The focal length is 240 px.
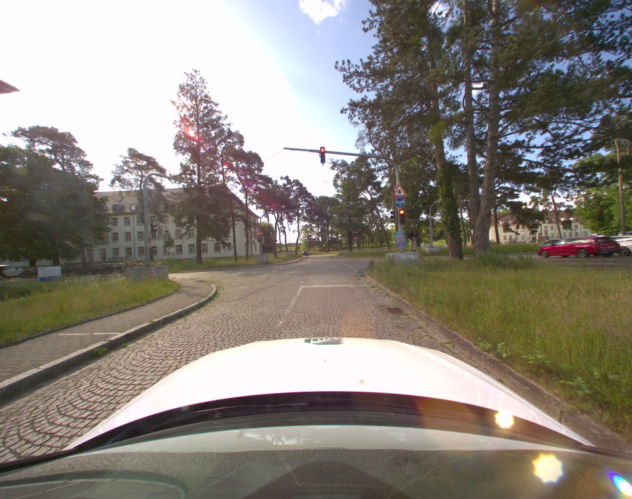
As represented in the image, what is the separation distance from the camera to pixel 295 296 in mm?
7743

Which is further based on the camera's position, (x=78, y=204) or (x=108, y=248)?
(x=108, y=248)

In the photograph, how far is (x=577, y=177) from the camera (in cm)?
1267

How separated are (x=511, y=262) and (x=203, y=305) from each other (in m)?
11.7

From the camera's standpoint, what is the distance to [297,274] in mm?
14792

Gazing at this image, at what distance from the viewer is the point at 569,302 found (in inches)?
127

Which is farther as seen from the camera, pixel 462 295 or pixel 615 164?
pixel 615 164

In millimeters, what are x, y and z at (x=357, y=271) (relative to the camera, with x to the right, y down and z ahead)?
(2425, 1493, 15409)

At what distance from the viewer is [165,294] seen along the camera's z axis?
29.5 ft

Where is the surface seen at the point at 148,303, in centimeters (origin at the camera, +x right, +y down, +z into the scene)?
(-553, 176, 758)

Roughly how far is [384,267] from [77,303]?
33.4 ft

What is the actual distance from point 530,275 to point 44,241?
36629 mm

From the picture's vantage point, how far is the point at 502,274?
7.56 meters

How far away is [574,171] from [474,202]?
191 inches

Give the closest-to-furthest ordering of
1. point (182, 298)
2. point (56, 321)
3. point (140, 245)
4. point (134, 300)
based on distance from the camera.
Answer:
point (56, 321)
point (134, 300)
point (182, 298)
point (140, 245)

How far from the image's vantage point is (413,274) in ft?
29.6

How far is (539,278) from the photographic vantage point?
21.3 ft

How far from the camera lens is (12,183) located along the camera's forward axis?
22349mm

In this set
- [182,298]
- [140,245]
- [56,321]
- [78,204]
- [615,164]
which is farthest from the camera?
[140,245]

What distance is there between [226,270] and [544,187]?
24345 mm

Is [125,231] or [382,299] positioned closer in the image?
[382,299]

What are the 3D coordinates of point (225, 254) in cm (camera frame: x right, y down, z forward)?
(-2156, 132, 5379)

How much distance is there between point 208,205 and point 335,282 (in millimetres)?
24102
